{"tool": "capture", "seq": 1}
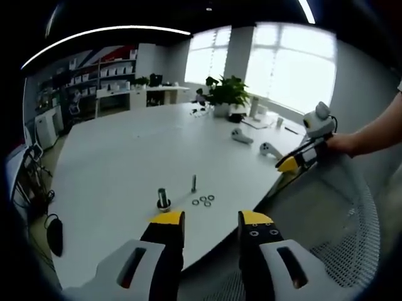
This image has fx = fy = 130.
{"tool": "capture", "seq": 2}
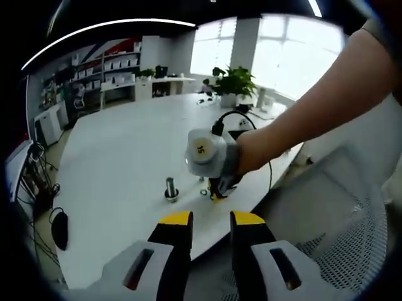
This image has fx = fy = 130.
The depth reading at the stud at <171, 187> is 11in.
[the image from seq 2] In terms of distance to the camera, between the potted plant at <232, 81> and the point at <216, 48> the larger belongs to the point at <216, 48>.
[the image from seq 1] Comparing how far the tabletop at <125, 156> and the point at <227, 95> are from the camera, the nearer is the tabletop at <125, 156>.
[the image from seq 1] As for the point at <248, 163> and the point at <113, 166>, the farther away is the point at <248, 163>.
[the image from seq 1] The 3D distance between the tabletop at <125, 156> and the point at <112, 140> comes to 7in.
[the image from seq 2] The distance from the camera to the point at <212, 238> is 9in.
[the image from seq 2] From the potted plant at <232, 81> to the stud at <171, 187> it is 36in.
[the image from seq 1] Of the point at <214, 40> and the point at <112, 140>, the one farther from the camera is the point at <214, 40>.
